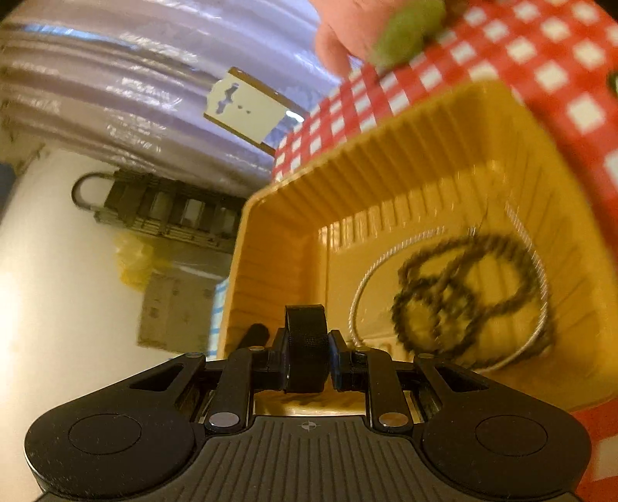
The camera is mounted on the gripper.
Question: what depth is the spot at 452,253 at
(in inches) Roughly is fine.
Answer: 8 inches

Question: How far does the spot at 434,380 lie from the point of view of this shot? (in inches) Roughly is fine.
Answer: 3 inches

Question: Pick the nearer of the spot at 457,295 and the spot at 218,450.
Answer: The spot at 218,450

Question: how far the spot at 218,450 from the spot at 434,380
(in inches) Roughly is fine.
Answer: 2 inches

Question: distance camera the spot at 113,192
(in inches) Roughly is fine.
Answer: 68 inches

